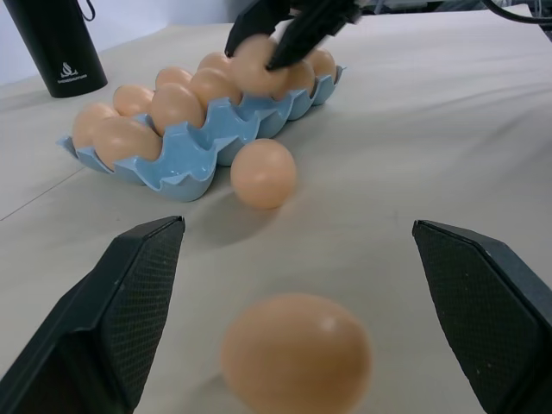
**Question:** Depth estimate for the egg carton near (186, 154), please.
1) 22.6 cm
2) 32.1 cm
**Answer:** 1

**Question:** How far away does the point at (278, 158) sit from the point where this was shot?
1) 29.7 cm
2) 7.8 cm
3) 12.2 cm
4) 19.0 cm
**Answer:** 4

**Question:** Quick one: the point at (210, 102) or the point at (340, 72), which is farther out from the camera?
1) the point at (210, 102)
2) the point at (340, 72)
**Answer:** 2

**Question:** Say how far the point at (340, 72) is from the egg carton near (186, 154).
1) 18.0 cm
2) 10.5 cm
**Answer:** 1

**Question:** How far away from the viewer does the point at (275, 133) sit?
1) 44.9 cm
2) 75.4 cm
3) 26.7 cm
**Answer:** 3

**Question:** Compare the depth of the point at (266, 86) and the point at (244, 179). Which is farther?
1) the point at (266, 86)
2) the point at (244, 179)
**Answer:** 1

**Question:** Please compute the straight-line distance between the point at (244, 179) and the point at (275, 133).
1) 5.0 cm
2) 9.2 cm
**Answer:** 2

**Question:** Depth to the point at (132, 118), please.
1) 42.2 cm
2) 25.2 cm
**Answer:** 2

